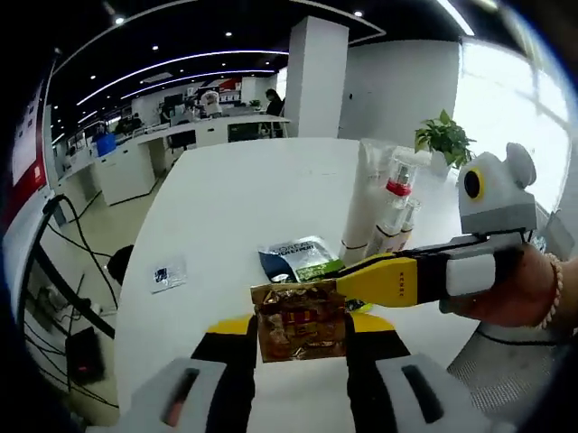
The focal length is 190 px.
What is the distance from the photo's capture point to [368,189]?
21.8cm

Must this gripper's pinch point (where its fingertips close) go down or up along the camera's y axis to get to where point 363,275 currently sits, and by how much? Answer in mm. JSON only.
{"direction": "up", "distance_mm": 22}

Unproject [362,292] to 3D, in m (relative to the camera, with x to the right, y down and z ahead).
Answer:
(0.039, 0.039, 0.106)

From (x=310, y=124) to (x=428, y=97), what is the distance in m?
1.747

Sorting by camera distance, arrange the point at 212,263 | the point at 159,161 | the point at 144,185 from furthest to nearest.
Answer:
the point at 159,161
the point at 144,185
the point at 212,263

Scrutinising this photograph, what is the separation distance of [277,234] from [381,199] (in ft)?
0.609

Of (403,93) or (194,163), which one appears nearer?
(194,163)

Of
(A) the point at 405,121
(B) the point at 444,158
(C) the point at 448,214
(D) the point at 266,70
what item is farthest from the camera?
(D) the point at 266,70

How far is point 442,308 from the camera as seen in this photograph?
9.1cm

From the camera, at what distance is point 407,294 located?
92 millimetres

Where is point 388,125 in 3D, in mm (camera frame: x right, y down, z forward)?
(1362, -1530, 2318)

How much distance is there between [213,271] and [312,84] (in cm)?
273.7

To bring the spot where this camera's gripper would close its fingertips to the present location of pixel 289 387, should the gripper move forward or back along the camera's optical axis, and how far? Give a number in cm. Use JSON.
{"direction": "forward", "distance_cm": 2.0}

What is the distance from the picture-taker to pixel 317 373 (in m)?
0.158

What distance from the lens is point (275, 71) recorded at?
418.0 centimetres

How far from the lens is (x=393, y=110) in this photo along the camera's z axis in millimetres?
2152

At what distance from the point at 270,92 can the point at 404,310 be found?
3.673 meters

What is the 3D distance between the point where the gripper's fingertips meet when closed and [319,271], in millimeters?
147

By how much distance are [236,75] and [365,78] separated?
372.5 cm

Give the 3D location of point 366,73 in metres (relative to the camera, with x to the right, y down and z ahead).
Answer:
(1.158, -2.612, 2.270)

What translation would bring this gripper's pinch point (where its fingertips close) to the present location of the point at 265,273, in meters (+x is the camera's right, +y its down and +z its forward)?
(-0.044, 0.015, 0.141)

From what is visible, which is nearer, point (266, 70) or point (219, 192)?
point (219, 192)

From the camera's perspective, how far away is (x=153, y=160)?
2.059m

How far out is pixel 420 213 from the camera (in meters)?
0.437

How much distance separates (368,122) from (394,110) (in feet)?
1.831

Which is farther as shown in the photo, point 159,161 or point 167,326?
point 159,161

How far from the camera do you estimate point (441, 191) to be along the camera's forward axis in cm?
60.0
